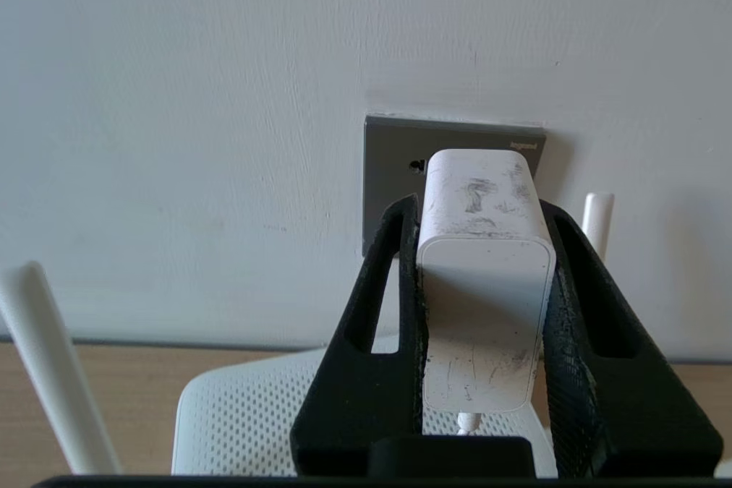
Q: How far is the adapter from the wall socket? Round it.
A: 15 cm
Q: What would you say the width of the adapter is? Round it.
A: 3 cm
Q: How far does the adapter extend at its longest? Round it.
A: 7 cm
Q: How far back from the lens is the wall socket? Round it.
A: 24 cm
Q: How far off is the adapter from whoever took this picture? Round it.
A: 9 cm
